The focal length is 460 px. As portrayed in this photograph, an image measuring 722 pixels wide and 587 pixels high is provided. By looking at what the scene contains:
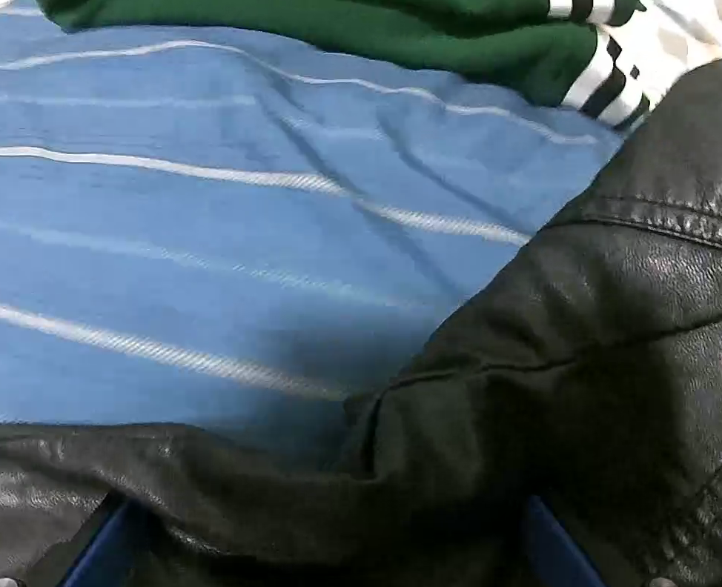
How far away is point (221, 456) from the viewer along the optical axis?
3.90 inches

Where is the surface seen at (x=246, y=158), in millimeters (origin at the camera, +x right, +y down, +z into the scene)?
(-42, -52, 164)

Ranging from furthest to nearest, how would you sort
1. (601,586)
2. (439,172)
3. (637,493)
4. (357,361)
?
(439,172)
(357,361)
(637,493)
(601,586)

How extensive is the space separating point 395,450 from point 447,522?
0.03 m

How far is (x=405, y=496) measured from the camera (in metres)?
0.10

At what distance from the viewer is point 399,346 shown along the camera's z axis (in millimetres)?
142

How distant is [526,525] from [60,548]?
0.359 ft

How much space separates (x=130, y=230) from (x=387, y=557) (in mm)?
134

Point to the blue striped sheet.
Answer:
[69,212]

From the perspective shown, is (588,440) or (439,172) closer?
(588,440)

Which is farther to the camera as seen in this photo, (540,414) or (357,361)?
(357,361)

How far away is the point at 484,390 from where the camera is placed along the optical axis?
0.10m

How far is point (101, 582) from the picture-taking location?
0.227ft

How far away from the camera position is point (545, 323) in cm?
9.5

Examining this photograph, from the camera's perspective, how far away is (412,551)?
0.10m

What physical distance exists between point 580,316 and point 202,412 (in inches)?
4.07

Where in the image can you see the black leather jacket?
(662, 337)

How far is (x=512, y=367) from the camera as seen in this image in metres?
0.10

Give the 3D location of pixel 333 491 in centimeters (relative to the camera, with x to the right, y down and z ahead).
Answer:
(-0.6, 4.4, 9.6)
